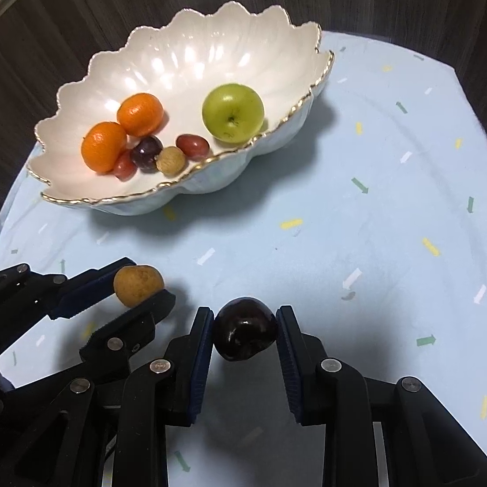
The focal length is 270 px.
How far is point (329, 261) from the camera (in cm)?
16.5
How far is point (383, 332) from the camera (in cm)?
13.9
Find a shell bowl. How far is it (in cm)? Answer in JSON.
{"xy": [196, 49], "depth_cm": 26.0}
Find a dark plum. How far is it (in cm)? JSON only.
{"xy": [245, 335], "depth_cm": 10.8}
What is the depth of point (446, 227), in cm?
15.2
